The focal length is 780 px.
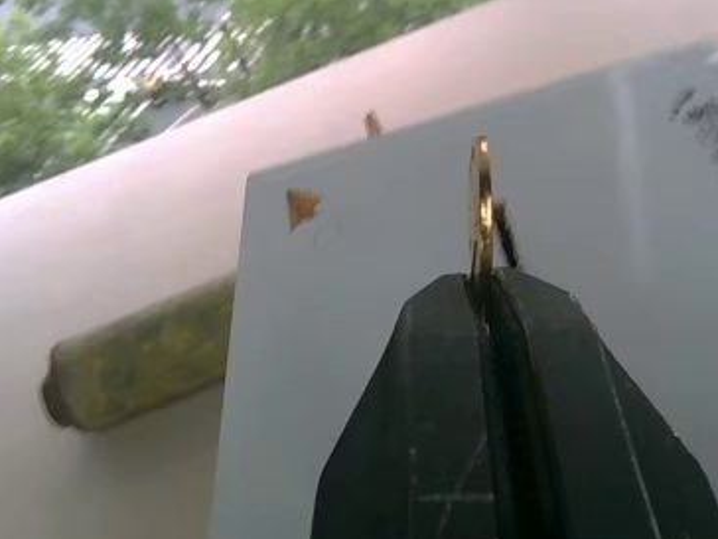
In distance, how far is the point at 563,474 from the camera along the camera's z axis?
0.062 metres

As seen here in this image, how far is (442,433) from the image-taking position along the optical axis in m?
0.066

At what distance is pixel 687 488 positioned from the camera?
0.061 meters

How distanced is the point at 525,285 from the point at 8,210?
557 millimetres

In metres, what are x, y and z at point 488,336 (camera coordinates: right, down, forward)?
(0.013, 0.007, 0.079)

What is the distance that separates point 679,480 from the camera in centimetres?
6.1

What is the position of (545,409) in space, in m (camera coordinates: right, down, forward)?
(0.016, 0.012, 0.067)

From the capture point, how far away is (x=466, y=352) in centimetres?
7.4

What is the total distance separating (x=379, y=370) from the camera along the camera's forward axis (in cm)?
7.3

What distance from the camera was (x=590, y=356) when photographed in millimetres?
71

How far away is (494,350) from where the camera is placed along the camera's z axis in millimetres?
79

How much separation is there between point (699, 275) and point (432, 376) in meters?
0.069

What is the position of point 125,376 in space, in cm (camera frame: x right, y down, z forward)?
(-9.3, 4.2, 32.0)

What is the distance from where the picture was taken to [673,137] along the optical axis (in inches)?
5.59

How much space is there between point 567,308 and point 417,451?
0.024 m
